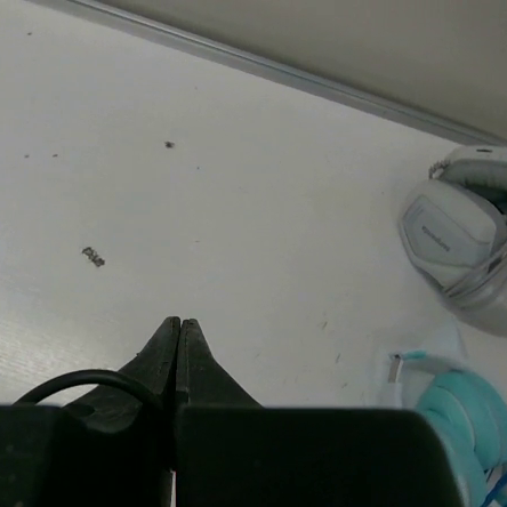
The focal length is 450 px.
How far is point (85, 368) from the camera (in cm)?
45.2
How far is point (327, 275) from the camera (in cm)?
50.4
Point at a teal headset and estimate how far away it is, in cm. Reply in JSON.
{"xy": [471, 419], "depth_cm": 39.4}
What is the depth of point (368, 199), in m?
0.542
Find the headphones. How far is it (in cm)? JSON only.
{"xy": [476, 223], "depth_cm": 43.9}
